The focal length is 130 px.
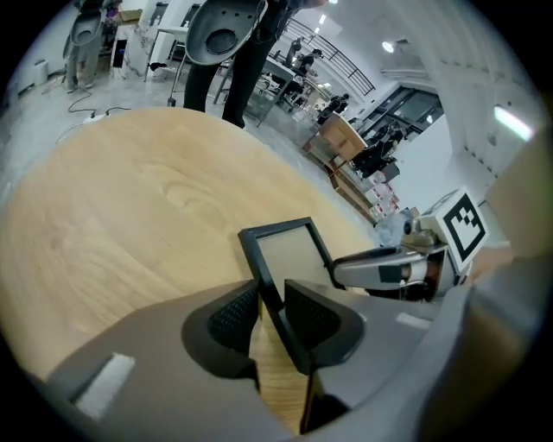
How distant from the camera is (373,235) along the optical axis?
7.091ft

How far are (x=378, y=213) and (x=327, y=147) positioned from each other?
1.714 metres

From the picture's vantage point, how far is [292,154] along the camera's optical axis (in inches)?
64.58

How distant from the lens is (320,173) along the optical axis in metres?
1.885

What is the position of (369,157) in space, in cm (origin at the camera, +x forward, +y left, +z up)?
(236.8, -213.4, 140.6)

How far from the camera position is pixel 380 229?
87.46 inches

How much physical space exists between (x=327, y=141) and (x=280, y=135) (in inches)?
27.88

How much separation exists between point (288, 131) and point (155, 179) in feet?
7.399

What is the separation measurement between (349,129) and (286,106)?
130.4 cm

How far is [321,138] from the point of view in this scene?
5.213 feet

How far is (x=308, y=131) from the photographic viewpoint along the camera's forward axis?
1.828 meters

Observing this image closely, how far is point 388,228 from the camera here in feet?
6.827

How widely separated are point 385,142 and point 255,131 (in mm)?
2705

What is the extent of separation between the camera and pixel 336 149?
164.7 cm

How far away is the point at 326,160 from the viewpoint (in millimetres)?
2039

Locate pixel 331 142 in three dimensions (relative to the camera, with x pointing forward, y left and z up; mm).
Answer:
(1579, -801, 1084)

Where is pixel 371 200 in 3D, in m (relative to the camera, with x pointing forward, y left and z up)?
(2.345, -2.033, 0.407)
